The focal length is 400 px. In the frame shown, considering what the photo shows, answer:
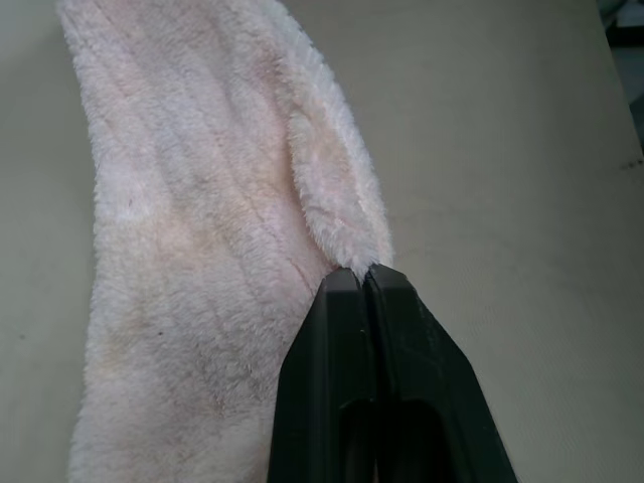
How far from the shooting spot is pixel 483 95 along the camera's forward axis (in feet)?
0.483

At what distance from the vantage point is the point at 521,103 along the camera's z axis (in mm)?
141

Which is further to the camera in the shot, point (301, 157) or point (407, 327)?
point (301, 157)

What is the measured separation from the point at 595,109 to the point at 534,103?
0.019m

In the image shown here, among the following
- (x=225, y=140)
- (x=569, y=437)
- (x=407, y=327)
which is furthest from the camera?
(x=225, y=140)

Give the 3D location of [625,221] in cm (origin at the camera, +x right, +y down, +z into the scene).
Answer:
(8.7, -0.6, 11.2)

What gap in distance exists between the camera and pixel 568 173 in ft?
0.406

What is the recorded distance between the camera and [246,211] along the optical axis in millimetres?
110

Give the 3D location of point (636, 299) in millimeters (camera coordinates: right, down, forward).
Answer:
(82, 14, 102)

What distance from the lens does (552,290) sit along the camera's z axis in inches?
4.25

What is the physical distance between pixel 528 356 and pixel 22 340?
0.166 meters

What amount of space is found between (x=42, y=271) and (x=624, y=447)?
197 millimetres

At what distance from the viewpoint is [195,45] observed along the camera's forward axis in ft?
0.446

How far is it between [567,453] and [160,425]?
0.320 ft

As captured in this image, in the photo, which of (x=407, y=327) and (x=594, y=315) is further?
(x=594, y=315)

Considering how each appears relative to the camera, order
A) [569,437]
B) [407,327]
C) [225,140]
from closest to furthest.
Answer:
1. [407,327]
2. [569,437]
3. [225,140]

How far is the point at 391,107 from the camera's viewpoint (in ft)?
0.485

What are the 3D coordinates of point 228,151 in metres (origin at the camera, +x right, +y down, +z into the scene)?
(-0.028, -0.028, 0.119)

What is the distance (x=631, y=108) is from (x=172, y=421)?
169 mm

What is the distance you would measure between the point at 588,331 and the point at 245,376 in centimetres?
8.8

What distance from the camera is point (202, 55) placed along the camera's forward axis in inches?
5.26

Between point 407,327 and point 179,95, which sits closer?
point 407,327

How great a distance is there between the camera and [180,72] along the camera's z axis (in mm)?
137
